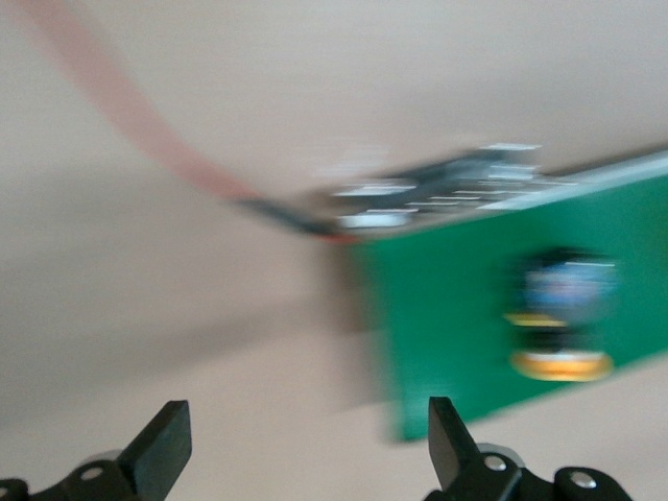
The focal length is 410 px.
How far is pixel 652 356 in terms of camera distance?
29.5 centimetres

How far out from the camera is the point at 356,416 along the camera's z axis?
0.344 m

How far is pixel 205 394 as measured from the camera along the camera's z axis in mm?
303

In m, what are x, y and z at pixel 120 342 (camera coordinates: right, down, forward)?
(-0.148, 0.060, 0.274)

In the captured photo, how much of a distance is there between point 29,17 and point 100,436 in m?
0.271

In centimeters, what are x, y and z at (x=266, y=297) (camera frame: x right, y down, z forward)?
(-5.0, 3.0, 28.8)

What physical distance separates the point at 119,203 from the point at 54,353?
0.113m

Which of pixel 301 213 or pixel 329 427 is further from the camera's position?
pixel 329 427

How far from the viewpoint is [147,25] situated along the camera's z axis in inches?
8.59

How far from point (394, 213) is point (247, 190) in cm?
9.9

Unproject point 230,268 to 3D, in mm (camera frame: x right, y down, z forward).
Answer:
(-73, 9, 275)

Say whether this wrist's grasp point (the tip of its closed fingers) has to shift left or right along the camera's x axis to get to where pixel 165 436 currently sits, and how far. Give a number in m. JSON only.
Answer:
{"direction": "left", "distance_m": 0.045}

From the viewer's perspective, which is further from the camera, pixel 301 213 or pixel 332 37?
pixel 301 213

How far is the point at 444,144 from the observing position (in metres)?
0.280

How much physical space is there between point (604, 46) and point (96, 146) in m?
0.343

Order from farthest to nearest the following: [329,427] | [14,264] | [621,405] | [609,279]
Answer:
[621,405] > [329,427] > [609,279] > [14,264]

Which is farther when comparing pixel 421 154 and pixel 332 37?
pixel 421 154

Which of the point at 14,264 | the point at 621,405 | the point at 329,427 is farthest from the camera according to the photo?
the point at 621,405

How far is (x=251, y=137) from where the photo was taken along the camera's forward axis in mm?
250

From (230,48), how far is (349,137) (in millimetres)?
87

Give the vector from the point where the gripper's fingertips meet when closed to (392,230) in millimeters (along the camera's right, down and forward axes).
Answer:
(41, -76, 56)

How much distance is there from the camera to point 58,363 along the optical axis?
269 millimetres

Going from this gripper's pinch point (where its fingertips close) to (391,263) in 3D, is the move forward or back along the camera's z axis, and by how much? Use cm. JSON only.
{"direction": "forward", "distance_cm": 6.3}

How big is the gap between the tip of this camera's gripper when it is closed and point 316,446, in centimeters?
20.7

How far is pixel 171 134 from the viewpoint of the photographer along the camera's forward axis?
23.9 cm

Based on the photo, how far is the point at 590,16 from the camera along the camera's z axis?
0.273 meters

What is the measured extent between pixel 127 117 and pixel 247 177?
0.075 meters
